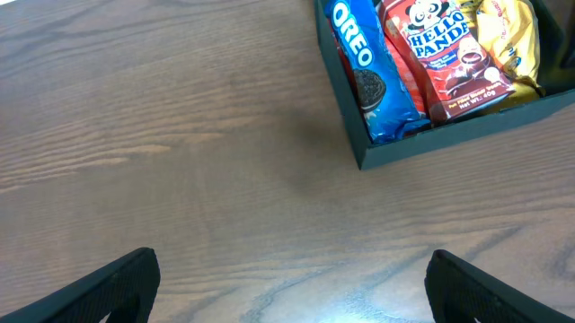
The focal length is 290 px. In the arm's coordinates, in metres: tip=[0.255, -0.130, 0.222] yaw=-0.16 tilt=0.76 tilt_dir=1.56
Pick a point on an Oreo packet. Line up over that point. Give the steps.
Oreo packet: pixel (392, 117)
Going straight down, the gripper lands at: (317, 254)
Offset right in the picture ≈ 0.070 m
Offset up in the picture ≈ 0.115 m
Picture right, in the arm's axes = (cos(yaw), sin(yaw)) = (cos(-0.16), sin(-0.16)) = (0.987, -0.159)
Picture up, in the arm's axes = (-sin(yaw), cos(yaw)) = (0.159, 0.987)
Move = offset right * picture right + offset up * picture up = 0.070 * (0.987, -0.159) + 0.115 * (0.159, 0.987) = (0.087, 0.102) m
New position = tip + move = (0.255, -0.130) + (0.087, 0.102) = (0.342, -0.028) m
Length of the move = sqrt(0.087^2 + 0.102^2) = 0.134 m
Lined up before moving (within 0.02 m)? 0.134 >= 0.02, so no
